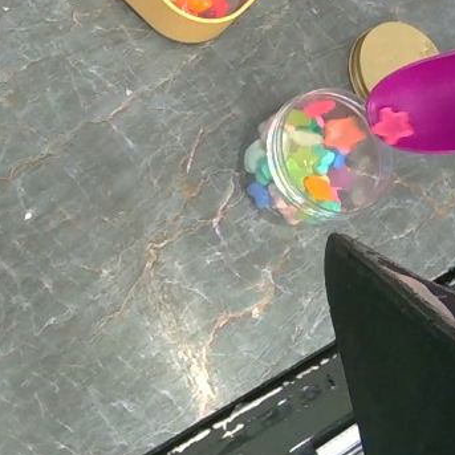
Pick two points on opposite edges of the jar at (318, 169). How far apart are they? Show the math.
True size ≈ 7.8 cm
Endpoints: (281, 109), (346, 214)
Size in pixels = √((346 - 281)² + (214 - 109)²) = 123 px
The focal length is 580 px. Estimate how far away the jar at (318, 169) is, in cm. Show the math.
Depth = focal length × true size / size in pixels = 580 × 7.8 / 123 = 36.8 cm
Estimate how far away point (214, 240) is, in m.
0.383
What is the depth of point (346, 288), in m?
0.130
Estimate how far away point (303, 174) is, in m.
0.362
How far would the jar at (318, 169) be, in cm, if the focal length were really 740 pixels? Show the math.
Depth = focal length × true size / size in pixels = 740 × 7.8 / 123 = 46.9 cm
